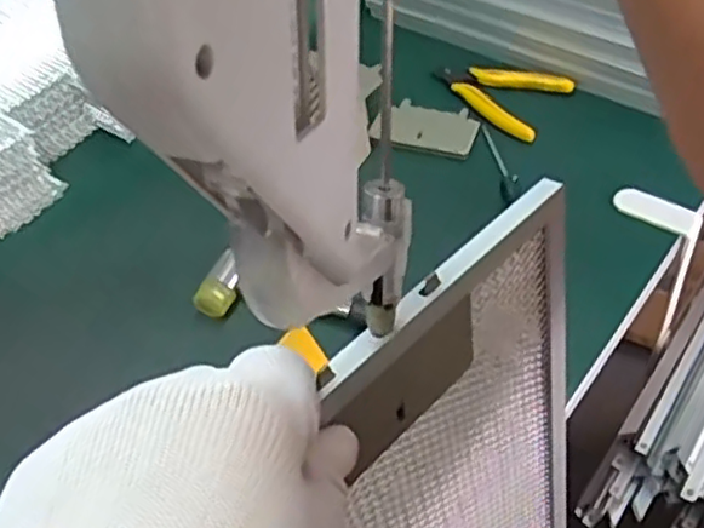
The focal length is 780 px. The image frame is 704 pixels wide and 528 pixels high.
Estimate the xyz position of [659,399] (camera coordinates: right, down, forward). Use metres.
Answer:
(0.234, 0.103, 0.583)

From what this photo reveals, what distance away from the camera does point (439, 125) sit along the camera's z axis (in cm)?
64.3

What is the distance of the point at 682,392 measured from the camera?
56.7cm

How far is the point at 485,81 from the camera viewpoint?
0.672 metres

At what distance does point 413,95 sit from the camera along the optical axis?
697mm

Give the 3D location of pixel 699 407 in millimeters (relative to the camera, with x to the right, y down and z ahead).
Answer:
(251, 104, 553)

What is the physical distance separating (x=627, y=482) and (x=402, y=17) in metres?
0.472

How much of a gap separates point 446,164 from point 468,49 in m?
0.160

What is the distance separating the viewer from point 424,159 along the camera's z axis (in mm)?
630

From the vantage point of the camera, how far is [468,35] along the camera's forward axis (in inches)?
27.92

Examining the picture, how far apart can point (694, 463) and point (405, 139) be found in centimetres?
33.2

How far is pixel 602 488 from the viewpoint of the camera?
61.2 cm

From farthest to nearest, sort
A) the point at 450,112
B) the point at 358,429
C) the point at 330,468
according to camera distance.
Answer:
1. the point at 450,112
2. the point at 358,429
3. the point at 330,468

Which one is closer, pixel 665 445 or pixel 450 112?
pixel 665 445

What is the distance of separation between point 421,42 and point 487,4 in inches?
3.81

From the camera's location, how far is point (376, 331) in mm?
254

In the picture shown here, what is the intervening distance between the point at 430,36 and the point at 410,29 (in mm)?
26

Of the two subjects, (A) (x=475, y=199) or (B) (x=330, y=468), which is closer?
(B) (x=330, y=468)

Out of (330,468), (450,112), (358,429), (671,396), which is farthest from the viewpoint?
(450,112)

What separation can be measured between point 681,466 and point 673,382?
6.2 centimetres

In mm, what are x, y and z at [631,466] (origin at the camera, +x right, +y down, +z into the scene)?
(220, 160, 605)

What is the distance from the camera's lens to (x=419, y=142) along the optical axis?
0.635 meters
